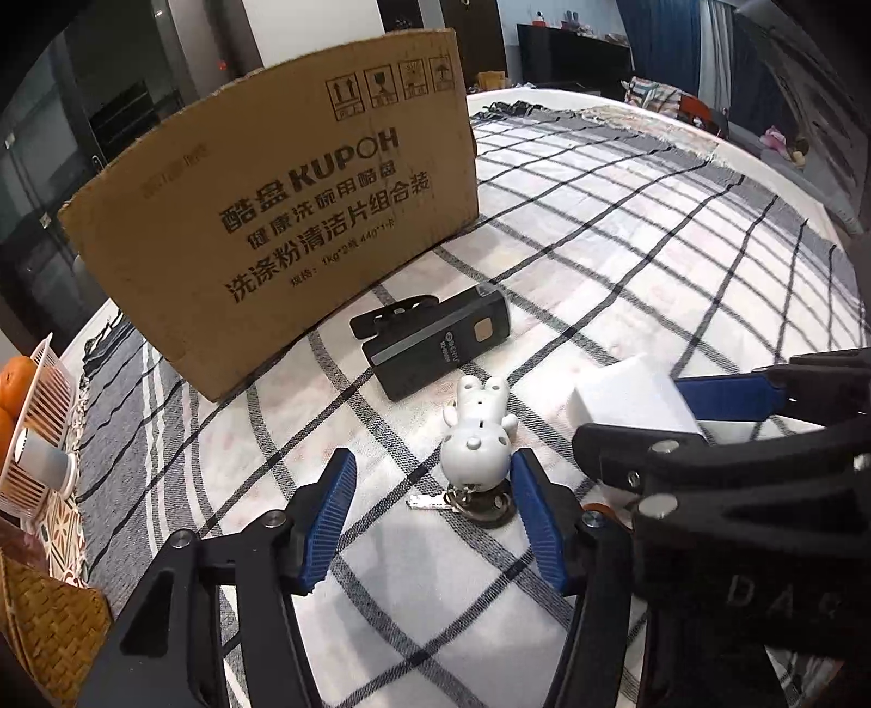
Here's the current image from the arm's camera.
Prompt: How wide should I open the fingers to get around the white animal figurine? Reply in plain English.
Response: Side to side, the width of the white animal figurine is about 2.2 cm.

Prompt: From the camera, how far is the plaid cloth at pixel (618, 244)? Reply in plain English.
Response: The range from the camera to the plaid cloth at pixel (618, 244) is 20.2 cm.

